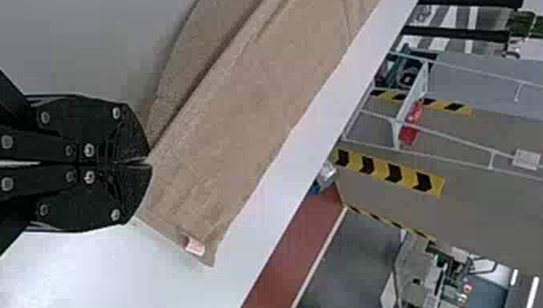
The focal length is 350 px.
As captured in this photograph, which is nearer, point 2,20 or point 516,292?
point 2,20

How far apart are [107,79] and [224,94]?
12.0 cm

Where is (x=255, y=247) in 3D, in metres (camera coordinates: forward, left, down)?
(0.509, 0.024, 0.137)

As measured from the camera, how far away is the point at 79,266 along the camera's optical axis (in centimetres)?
29.4

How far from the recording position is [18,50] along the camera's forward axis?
229mm

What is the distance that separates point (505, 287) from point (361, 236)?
33.887ft

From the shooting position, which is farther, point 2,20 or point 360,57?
point 360,57

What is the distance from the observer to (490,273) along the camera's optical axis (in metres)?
11.49

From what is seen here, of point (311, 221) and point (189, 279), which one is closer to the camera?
point (189, 279)

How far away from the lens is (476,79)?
2.42 m

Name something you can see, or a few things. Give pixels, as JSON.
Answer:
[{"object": "straight black bars", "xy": [23, 141]}]

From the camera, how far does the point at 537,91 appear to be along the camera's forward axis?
218.6cm

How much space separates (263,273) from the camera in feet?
7.62

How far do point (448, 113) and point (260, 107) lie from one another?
2.38 m

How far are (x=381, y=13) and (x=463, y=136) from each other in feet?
6.36

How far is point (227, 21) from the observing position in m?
0.34

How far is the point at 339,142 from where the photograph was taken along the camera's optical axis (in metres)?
2.57

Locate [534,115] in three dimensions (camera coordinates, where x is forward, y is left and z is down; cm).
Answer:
(223.7, -167.6, -24.7)
